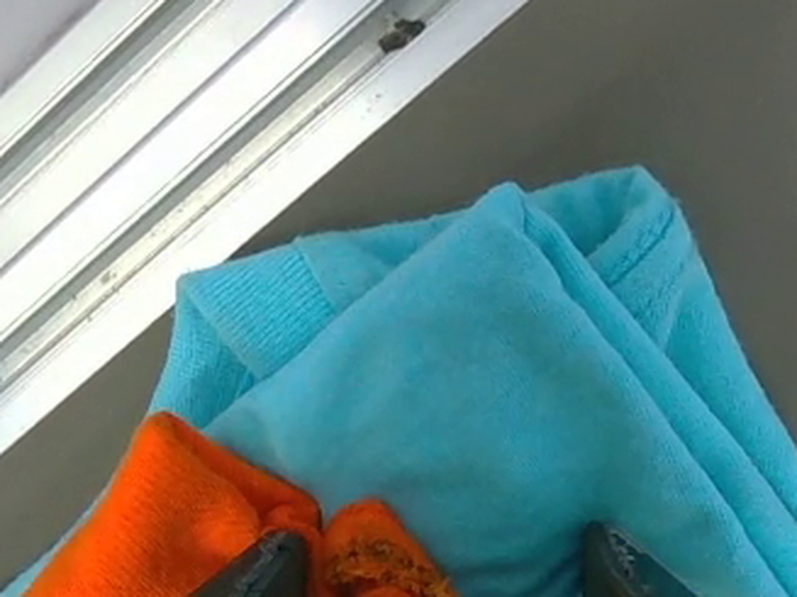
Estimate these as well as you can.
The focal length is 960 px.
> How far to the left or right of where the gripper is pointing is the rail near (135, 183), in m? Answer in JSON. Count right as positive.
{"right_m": -0.058}
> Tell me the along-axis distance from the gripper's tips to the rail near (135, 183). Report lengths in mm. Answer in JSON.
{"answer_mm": 67}
